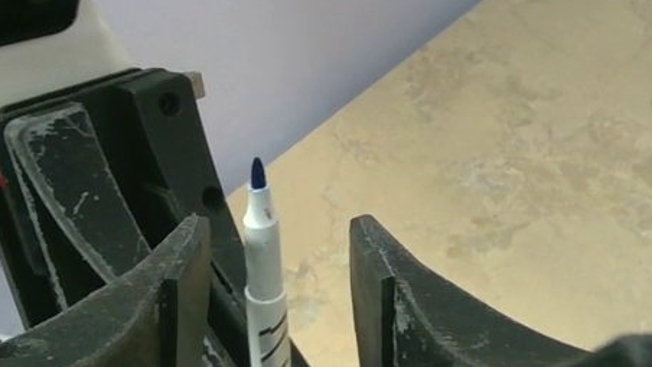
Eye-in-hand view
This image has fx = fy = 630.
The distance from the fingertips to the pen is 0.014m.
